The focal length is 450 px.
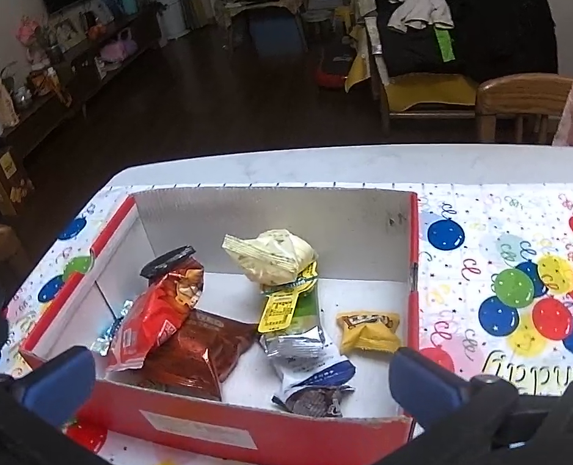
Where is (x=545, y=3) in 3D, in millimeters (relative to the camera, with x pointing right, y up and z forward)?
(1168, 1006, 1589)

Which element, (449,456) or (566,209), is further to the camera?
(566,209)

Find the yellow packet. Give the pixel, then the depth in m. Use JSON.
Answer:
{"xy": [368, 331], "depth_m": 0.373}

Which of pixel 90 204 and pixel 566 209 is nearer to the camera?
pixel 566 209

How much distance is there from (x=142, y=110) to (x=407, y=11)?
191.1cm

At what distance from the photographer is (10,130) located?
225.8 cm

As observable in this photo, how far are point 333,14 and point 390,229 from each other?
393.9 centimetres

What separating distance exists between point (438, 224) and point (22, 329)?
1.648ft

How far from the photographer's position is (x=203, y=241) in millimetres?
469

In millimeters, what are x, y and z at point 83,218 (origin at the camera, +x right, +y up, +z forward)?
(-299, 23, 627)

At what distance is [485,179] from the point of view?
1.831ft

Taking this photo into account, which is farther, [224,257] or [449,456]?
[224,257]

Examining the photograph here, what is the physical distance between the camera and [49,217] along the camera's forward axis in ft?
6.748

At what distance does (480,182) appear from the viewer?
558 millimetres

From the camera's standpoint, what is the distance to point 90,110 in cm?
317.0

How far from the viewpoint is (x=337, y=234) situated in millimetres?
428

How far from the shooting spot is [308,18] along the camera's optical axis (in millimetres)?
3796

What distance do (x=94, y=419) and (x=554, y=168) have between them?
2.082 feet
